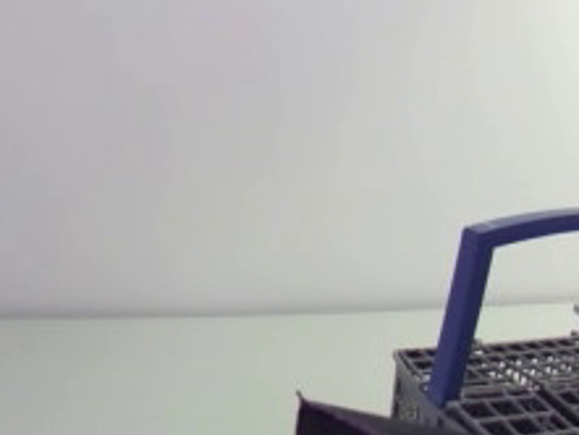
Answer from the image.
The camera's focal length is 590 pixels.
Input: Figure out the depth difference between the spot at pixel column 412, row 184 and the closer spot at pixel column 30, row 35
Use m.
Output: approximately 0.154 meters
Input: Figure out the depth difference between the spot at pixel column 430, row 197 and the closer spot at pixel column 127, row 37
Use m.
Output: approximately 0.133 meters
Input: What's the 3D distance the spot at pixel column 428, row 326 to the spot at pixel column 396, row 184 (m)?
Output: approximately 0.201 meters
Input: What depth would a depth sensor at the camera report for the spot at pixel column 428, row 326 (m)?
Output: approximately 0.785 meters
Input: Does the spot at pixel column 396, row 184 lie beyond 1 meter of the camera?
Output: no
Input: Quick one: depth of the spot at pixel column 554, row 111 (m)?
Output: approximately 0.882 meters
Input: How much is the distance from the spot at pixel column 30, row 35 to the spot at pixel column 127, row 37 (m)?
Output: approximately 0.127 meters
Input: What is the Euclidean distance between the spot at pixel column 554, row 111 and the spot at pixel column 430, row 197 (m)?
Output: approximately 0.266 meters
